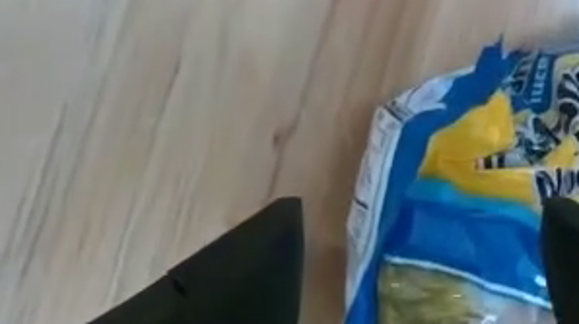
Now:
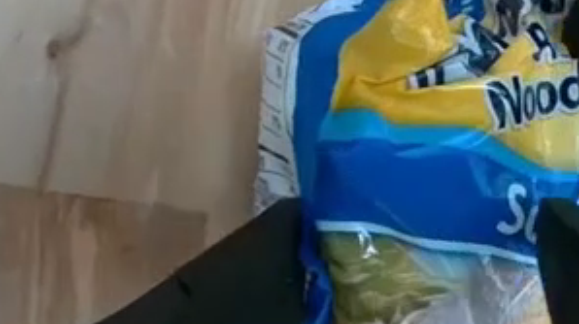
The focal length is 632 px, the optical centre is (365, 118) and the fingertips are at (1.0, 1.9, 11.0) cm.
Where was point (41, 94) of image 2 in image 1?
[266, 169]
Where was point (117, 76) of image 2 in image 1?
[312, 157]
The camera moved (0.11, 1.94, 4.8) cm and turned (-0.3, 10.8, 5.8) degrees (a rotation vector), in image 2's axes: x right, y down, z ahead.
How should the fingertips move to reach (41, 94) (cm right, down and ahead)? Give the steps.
Same point in image 1: (266, 169)
Lens distortion: small
Without the rotation = (266, 169) rotated by (0.3, -10.8, -5.8) degrees = (145, 185)
Disparity in x = 145 - 41 = 104 px
Pixels from centre = 145 - 365 = -220 px
Depth = (focal length × move right - pixels from centre × move ahead) / disparity = (632 × 0.11 - (-220) × 4.8) / 104 = (69.52 - (-1056)) / 104 = 1125.52 / 104 = 10.8 cm
Right of the camera = (x - centre x) × depth / focal length = (41 - 365) × 10.8 / 632 = -5.5 cm
Down from the camera = (y - centre y) × depth / focal length = (94 - 118) × 10.8 / 632 = -0.4 cm
Offset = (right, down, depth) - fingertips = (-5.5, -0.4, 10.8) - (1.0, 1.9, 11.0) = (-6.5, -2.3, -0.2) cm
Between the fingers? no
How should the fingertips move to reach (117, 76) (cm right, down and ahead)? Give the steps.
Same point in image 1: (312, 157)
Lens distortion: small
Without the rotation = (312, 157) rotated by (0.3, -10.8, -5.8) degrees = (193, 166)
Disparity in y = 166 - 76 = 90 px
Pixels from centre = 166 - 118 = 48 px
Depth = (focal length × move down - pixels from centre × move ahead) / disparity = (632 × 1.94 - 48 × 4.8) / 90 = (1226.08 - 230.4) / 90 = 995.68 / 90 = 11.1 cm
Right of the camera = (x - centre x) × depth / focal length = (117 - 365) × 11.1 / 632 = -4.4 cm
Down from the camera = (y - centre y) × depth / focal length = (76 - 118) × 11.1 / 632 = -0.7 cm
Offset = (right, down, depth) - fingertips = (-4.4, -0.7, 11.1) - (1.0, 1.9, 11.0) = (-5.4, -2.6, 0.1) cm
Between the fingers? no
